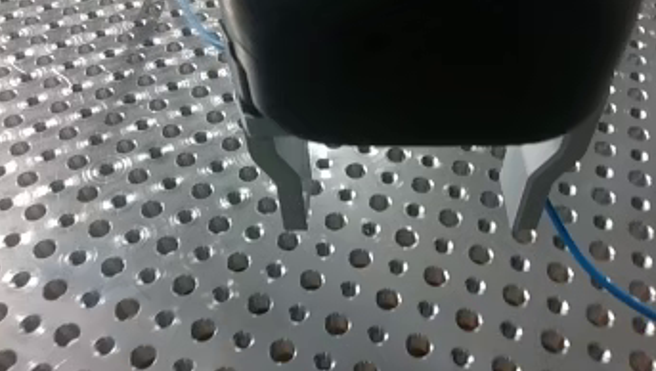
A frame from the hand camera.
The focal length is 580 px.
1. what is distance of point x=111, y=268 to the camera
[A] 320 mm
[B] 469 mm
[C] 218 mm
C
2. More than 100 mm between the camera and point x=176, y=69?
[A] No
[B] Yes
B
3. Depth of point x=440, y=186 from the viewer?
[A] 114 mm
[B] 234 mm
B
